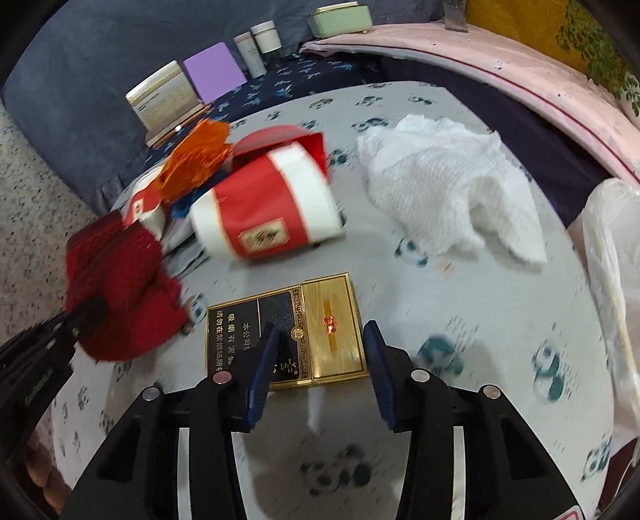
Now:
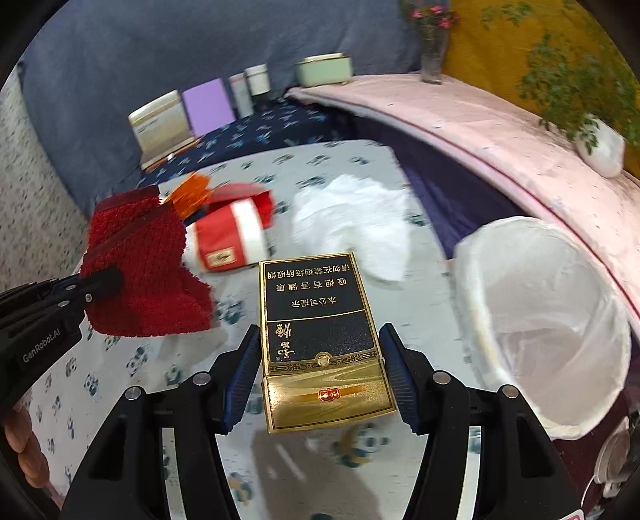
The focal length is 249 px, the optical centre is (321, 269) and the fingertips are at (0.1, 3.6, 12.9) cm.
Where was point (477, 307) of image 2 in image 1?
[617, 296]
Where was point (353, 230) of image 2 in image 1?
[491, 184]
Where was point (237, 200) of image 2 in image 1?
[278, 147]
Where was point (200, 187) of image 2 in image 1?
[217, 139]
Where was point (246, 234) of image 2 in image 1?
[300, 194]
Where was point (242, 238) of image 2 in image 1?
[296, 200]
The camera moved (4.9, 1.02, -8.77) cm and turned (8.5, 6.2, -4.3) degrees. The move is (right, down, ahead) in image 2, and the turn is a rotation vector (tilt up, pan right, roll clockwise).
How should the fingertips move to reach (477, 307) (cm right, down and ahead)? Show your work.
In image 1: (617, 296)
Lens distortion: too large to triangulate
Depth by eye ≈ 16.5 cm
Right of the camera ≈ 12.1 cm
Down from the camera ≈ 3.0 cm
From the fingertips = (right, down, depth) − fingertips = (12.1, 3.0, 16.5) − (0.1, 3.6, 12.9) = (12.0, -0.6, 3.6) cm
If I closed now, would that point be between the fingertips? no
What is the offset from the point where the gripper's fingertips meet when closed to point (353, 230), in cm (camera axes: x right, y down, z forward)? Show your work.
In image 1: (491, 184)
Lens distortion: too large to triangulate
Depth by eye ≈ 19.8 cm
Right of the camera = (x − centre x) × depth ÷ focal length = (353 − 321) × 19.8 ÷ 249 = 2.5 cm
Down from the camera = (y − centre y) × depth ÷ focal length = (230 − 269) × 19.8 ÷ 249 = -3.1 cm
From the fingertips = (right, down, depth) − fingertips = (2.5, -3.1, 19.8) − (0.1, 3.6, 12.9) = (2.4, -6.7, 6.9) cm
If I closed now, would that point be between the fingertips? no
